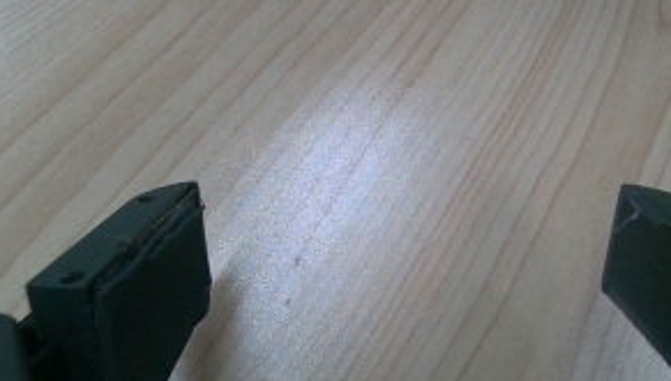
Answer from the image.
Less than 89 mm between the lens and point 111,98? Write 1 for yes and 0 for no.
0
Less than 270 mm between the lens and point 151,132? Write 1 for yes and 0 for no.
1
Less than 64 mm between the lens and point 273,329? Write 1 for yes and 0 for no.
0
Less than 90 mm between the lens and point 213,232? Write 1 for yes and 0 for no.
0
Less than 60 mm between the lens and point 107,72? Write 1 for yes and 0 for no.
0
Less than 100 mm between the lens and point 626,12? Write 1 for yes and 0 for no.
0
